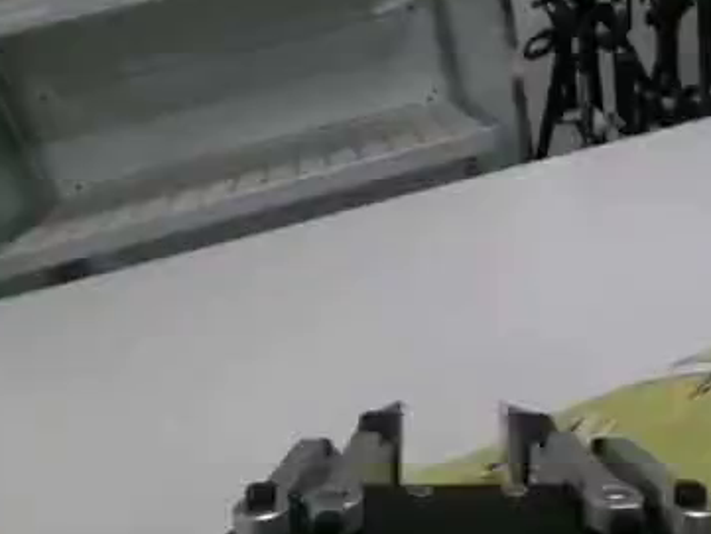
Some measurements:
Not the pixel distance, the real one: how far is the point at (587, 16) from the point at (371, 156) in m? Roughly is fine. Roughly 0.5m
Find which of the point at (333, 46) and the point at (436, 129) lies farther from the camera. The point at (333, 46)
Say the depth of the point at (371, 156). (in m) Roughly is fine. Roughly 1.2m
